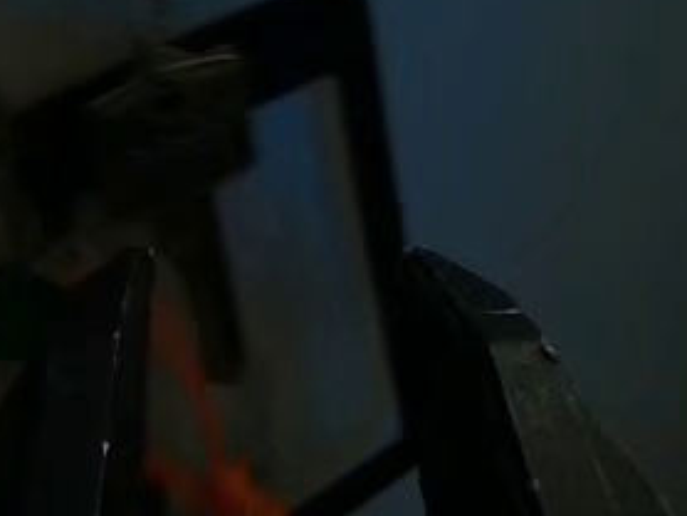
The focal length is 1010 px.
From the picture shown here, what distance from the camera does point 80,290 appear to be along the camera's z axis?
9.6cm

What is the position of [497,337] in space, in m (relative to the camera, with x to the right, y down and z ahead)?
(0.013, 0.007, 0.091)

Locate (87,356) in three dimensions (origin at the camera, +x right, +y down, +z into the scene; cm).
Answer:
(-2.2, 0.9, 8.7)

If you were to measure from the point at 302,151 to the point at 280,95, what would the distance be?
12 millimetres

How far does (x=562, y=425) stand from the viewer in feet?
0.273

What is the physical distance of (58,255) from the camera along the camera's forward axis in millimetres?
131

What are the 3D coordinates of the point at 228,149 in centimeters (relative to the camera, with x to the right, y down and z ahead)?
(-1.6, -1.5, 14.1)

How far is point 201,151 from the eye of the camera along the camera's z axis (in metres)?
0.137

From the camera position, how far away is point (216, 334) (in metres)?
0.161

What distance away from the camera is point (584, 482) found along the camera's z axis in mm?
79

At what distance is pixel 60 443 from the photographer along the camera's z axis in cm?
7.9

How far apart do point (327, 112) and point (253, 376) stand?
0.047 metres

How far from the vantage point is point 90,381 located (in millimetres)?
84

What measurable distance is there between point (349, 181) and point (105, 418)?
0.341 feet

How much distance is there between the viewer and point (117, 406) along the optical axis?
8.4 cm
